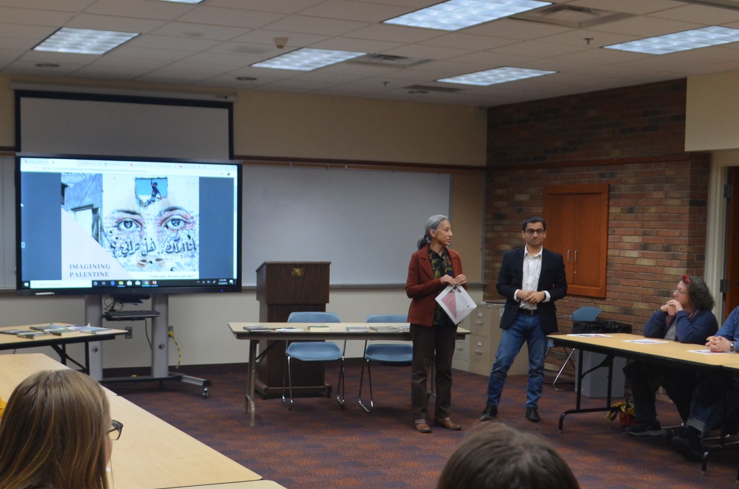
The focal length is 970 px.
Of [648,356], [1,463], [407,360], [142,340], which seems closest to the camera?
[1,463]

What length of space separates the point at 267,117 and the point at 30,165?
2.45m

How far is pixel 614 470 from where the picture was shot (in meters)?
5.89

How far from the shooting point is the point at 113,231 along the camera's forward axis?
8743 millimetres

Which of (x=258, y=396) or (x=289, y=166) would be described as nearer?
(x=258, y=396)

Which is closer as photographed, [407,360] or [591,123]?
[407,360]

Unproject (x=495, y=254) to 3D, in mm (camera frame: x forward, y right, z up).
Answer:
(10708, 1386, -110)

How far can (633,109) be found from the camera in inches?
350

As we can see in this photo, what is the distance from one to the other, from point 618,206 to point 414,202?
2.43 meters

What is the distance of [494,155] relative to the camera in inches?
424

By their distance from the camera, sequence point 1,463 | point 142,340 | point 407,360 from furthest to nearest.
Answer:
point 142,340 > point 407,360 > point 1,463

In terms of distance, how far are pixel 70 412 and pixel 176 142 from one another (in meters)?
7.98

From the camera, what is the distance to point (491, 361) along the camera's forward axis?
9.86 meters

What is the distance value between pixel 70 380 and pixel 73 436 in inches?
4.3

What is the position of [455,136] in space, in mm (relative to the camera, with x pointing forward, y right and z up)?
(10725, 945, 1179)

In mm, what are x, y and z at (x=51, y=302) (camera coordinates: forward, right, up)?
(8987, -2967, -541)

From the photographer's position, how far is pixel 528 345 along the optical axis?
7.30 m

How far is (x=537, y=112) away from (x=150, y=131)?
12.9 ft

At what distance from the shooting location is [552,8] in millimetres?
5928

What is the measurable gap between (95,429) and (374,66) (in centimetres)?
681

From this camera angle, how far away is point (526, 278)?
24.6 ft

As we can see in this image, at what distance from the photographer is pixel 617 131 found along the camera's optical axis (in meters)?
9.07

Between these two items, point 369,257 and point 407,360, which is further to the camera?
point 369,257
